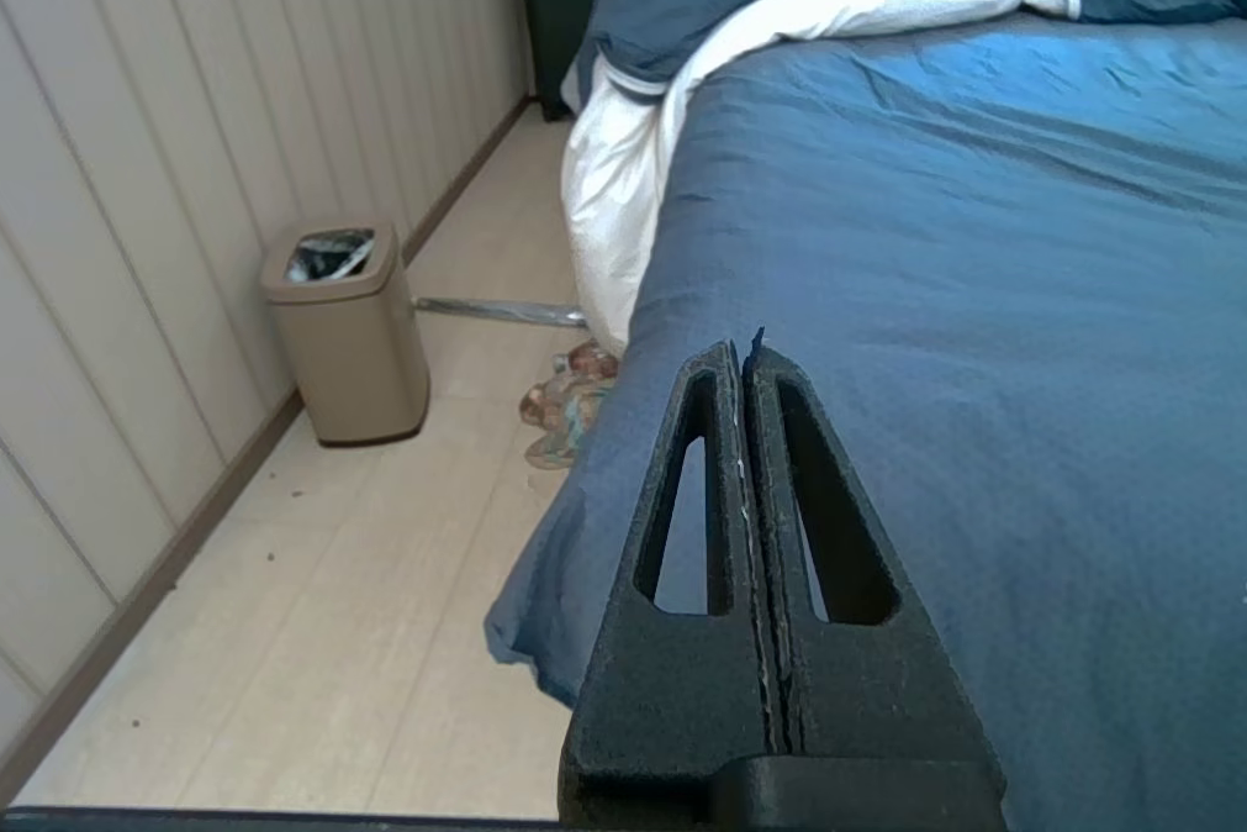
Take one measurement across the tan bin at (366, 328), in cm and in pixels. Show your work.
Actual span ≈ 17.4 cm
Opposite edges: (286, 348), (413, 317)
Apparent span = √((413 - 286)² + (348 - 317)²) = 131 px
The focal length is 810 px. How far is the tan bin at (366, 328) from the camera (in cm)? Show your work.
Depth = focal length · actual span / apparent span = 810 · 17.4 / 131 = 107.6 cm
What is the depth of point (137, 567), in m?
0.957
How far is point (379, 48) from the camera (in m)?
1.415
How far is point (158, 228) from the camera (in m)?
0.953
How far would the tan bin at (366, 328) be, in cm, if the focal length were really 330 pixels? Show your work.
Depth = focal length · actual span / apparent span = 330 · 17.4 / 131 = 43.8 cm
